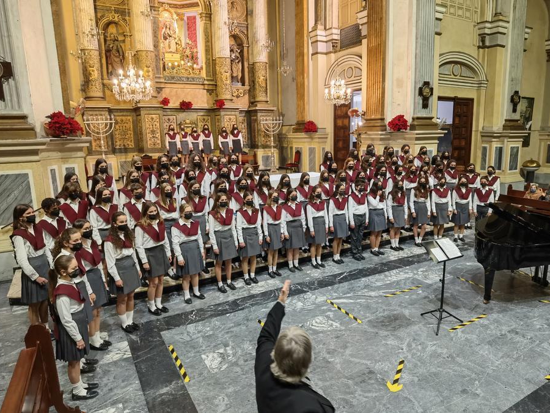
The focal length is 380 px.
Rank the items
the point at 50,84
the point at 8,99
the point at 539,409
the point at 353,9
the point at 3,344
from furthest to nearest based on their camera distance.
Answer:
the point at 353,9 → the point at 50,84 → the point at 8,99 → the point at 3,344 → the point at 539,409

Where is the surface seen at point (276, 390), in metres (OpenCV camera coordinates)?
(0.01, 1.05, 2.19)

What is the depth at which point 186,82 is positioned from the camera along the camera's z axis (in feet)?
57.9

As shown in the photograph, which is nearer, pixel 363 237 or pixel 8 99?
pixel 8 99

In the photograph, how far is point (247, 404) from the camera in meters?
4.03

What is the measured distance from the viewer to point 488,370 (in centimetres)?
436

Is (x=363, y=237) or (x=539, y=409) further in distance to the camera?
(x=363, y=237)

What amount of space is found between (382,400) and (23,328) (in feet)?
16.6

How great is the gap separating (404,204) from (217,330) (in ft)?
16.7

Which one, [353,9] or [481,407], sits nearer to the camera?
[481,407]

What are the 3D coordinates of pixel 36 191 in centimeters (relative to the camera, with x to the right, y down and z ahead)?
(-450, -28, 758)

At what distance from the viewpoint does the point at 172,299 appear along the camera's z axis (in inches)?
259

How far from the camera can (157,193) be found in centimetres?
850

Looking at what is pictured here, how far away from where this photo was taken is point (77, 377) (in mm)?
4174

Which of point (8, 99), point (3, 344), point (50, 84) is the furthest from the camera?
point (50, 84)

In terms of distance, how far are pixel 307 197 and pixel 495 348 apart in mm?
4420

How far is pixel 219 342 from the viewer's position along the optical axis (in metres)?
5.19

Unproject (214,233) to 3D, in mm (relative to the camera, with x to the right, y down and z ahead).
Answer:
(-1029, 460, 6642)

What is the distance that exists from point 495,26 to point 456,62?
1.94m

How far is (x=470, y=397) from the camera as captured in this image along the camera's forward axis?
13.0ft

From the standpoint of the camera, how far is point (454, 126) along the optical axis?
1487 cm

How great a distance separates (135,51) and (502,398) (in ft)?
54.4

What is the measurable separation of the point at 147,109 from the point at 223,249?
11.3 meters
